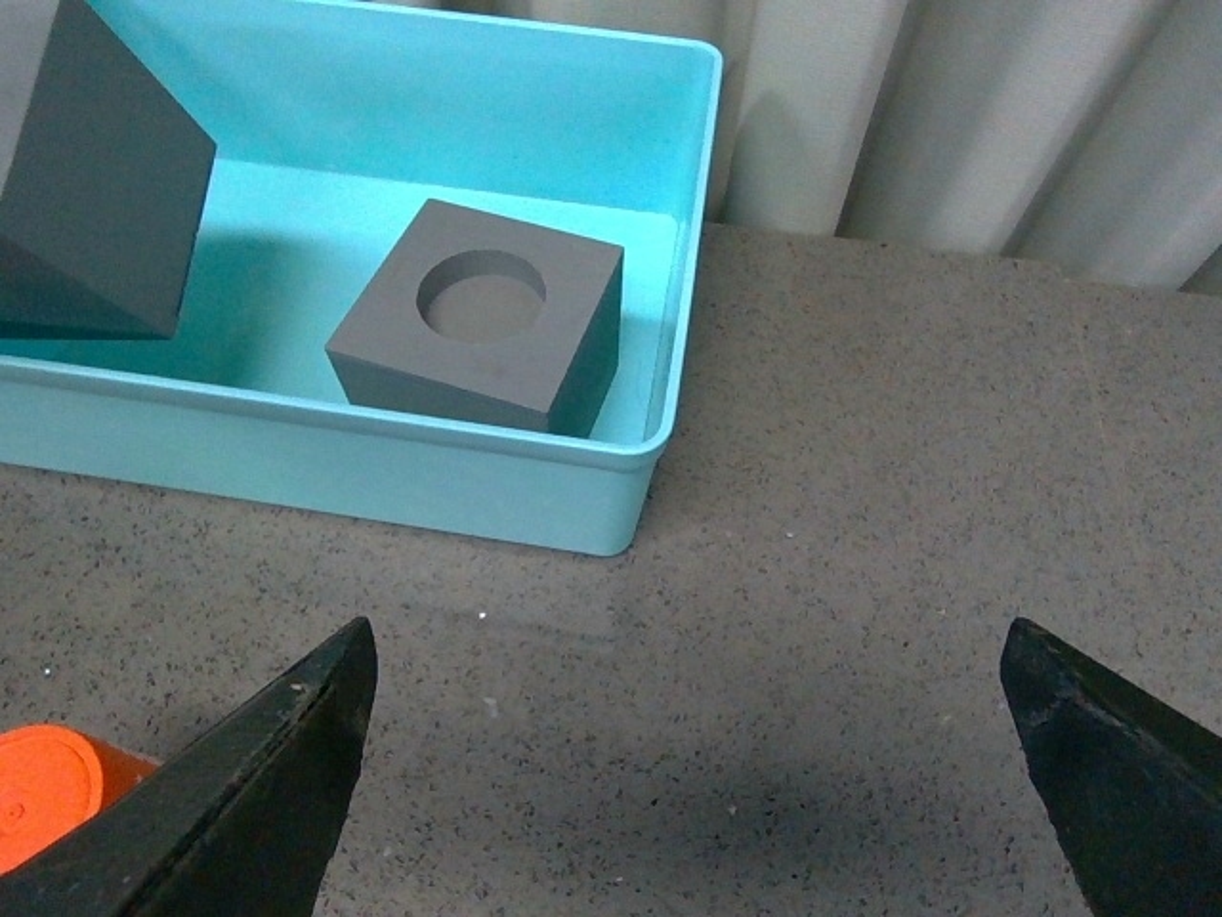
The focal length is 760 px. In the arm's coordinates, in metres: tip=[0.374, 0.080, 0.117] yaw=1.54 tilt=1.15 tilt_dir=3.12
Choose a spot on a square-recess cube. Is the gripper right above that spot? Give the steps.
Square-recess cube: at (104, 157)
Going straight down, the gripper lands at: (632, 872)
Offset right in the picture ≈ -0.201 m
Offset up in the picture ≈ 0.215 m
Picture right, in the arm's axes = (cos(yaw), sin(yaw)) = (cos(1.54), sin(1.54)) = (0.031, 1.000)
Picture up, in the arm's axes = (-sin(yaw), cos(yaw)) = (-1.000, 0.031)
Move = offset right * picture right + offset up * picture up = -0.201 * (0.031, 1.000) + 0.215 * (-1.000, 0.031) = (-0.221, -0.194) m
Goal = tip + move = (0.374, 0.080) + (-0.221, -0.194) = (0.153, -0.114) m
Length of the move = sqrt((-0.221)^2 + (-0.194)^2) = 0.294 m
Lined up (within 0.02 m)? 0.294 >= 0.02, so no
